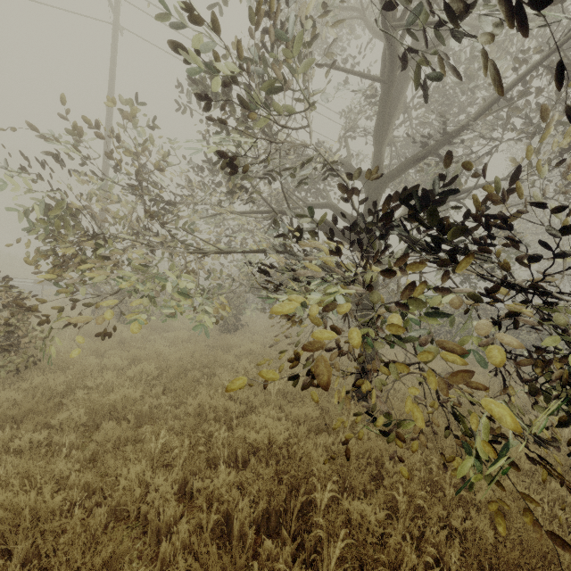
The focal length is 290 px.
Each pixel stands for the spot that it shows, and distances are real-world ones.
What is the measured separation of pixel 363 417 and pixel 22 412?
5832mm

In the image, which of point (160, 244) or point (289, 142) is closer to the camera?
point (289, 142)

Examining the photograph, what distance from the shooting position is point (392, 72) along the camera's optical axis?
506 centimetres

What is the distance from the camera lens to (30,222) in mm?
4504

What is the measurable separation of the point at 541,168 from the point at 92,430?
22.4 feet

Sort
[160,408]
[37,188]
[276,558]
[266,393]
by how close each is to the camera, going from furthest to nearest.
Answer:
[37,188], [266,393], [160,408], [276,558]

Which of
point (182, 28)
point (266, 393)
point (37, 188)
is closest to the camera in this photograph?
point (182, 28)

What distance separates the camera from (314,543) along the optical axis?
10.3 feet

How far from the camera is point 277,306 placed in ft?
6.87

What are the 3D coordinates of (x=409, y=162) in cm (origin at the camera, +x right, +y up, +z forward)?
(259, 255, 593)

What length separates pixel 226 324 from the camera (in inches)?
474

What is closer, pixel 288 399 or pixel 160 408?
pixel 160 408

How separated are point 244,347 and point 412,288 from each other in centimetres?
820

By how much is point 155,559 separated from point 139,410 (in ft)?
9.08

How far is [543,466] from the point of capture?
223 cm

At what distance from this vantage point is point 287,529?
3266mm

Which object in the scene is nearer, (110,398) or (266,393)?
(110,398)

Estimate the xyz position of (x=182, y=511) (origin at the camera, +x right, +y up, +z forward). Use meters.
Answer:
(-1.30, -2.84, 3.59)

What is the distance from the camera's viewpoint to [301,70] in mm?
2816

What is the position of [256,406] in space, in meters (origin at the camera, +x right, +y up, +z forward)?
(-0.64, -2.67, 6.32)

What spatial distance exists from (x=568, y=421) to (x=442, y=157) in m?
5.01

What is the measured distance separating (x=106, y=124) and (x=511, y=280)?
13.7 meters

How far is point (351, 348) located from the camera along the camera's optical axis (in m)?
2.77
